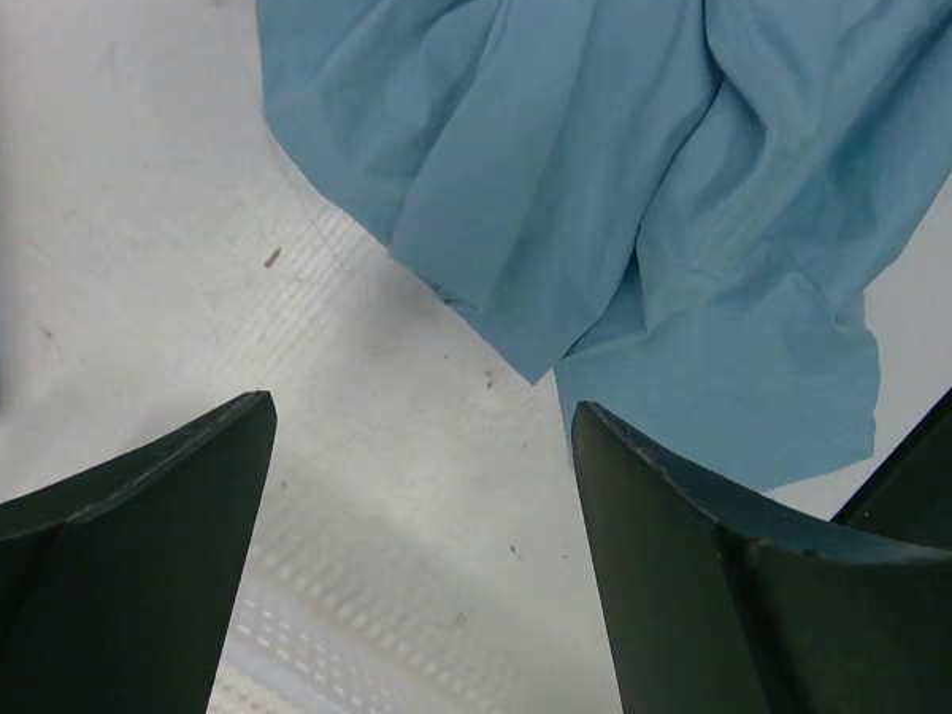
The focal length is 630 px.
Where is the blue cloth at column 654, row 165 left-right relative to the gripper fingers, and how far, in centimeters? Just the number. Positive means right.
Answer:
+10.3
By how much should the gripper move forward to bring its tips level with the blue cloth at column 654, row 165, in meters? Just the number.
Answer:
0.169
